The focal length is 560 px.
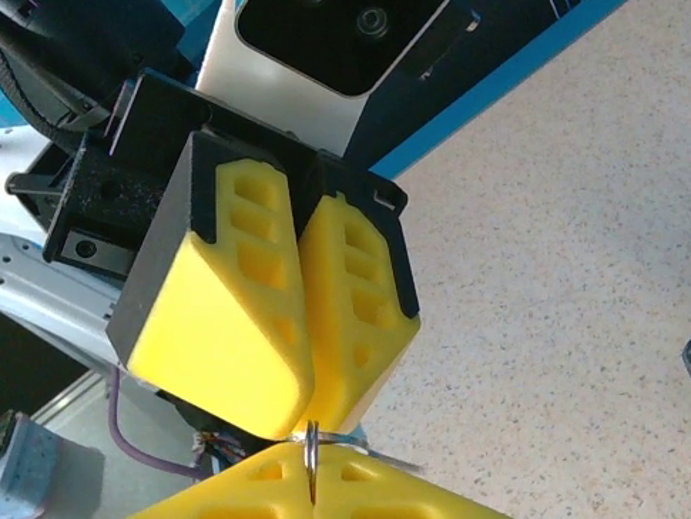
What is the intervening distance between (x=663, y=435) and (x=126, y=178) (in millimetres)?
374

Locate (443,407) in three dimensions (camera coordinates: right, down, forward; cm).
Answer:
(8.2, 12.5, 47.6)

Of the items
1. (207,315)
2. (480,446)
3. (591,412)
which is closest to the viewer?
(207,315)

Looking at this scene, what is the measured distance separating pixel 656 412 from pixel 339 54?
1.156 ft

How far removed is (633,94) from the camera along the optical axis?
0.589 metres

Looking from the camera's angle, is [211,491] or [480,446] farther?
[480,446]

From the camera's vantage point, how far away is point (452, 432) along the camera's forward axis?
0.457 meters

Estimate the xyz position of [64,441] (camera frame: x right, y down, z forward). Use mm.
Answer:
(-408, 264, 776)

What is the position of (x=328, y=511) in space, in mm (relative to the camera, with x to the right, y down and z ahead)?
(-2, 31, 69)

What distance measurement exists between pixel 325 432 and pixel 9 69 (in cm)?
19.1

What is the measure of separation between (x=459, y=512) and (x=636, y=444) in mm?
368

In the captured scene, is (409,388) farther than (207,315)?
Yes

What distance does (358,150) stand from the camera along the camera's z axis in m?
0.792

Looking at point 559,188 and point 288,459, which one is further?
point 559,188

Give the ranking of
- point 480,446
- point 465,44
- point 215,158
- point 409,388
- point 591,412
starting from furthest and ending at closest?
point 465,44
point 409,388
point 480,446
point 591,412
point 215,158

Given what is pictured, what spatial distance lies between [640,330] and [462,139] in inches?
13.94

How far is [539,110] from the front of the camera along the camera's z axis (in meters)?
0.658

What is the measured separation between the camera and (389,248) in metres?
0.146

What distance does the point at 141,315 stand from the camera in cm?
11.4

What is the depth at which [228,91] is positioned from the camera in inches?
6.02

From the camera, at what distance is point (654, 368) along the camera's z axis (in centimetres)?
40.3

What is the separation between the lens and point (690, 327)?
0.408 m

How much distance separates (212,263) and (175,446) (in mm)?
607
